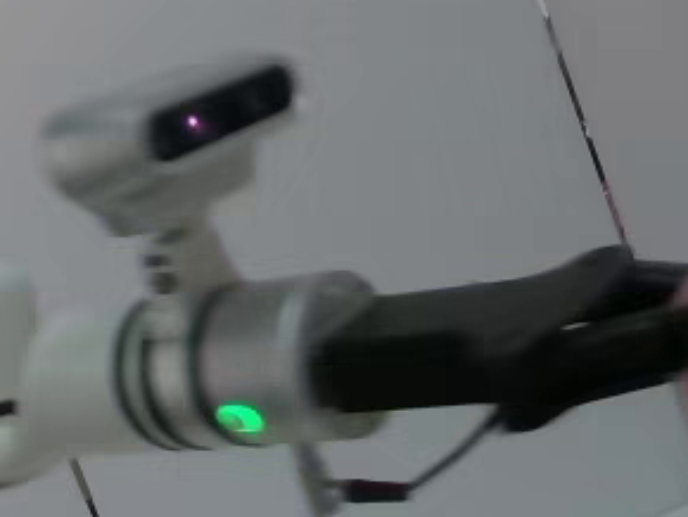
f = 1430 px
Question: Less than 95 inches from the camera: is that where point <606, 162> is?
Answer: Yes.

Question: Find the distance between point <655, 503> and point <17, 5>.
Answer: I'd say 21.2 inches.

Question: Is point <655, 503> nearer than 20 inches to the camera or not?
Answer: No.

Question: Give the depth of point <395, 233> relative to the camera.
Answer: Roughly 37.5 inches.

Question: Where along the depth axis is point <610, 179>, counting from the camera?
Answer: Depth: 38.6 inches.

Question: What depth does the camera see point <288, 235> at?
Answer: It's 36.8 inches away.

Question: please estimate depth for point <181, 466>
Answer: Somewhere near 36.0 inches.

